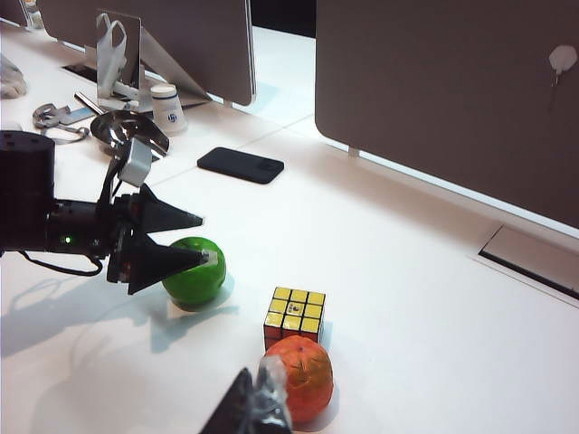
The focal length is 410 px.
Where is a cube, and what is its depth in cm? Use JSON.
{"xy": [296, 309], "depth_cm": 43.9}
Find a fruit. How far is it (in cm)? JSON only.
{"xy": [304, 357], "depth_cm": 37.7}
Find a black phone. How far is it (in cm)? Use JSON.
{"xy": [251, 167], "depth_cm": 78.8}
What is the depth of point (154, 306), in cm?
52.0
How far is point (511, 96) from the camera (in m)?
0.587
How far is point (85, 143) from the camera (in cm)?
90.5
